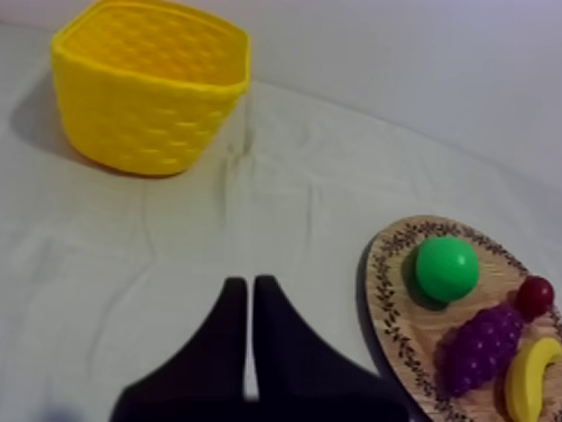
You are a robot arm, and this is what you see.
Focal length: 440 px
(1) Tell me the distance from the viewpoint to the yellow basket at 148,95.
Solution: about 34.4 centimeters
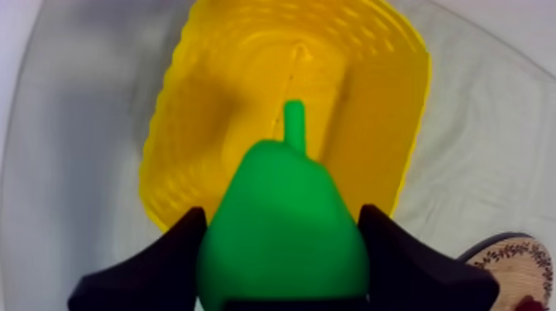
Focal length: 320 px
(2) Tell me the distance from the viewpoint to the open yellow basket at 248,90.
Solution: about 31.5 centimeters
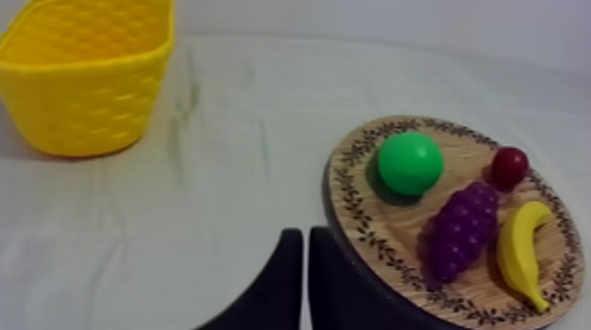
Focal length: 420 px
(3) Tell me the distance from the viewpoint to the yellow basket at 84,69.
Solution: about 31.9 centimeters
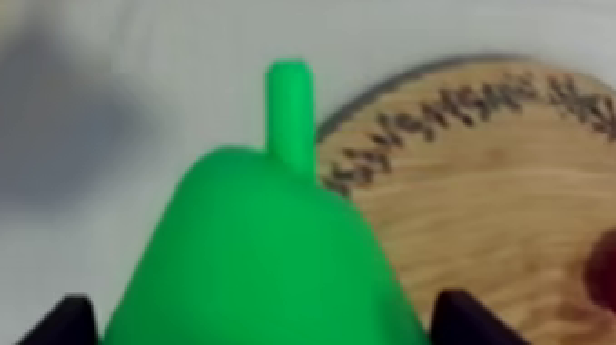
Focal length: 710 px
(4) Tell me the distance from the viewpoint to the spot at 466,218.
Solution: about 39.1 centimeters
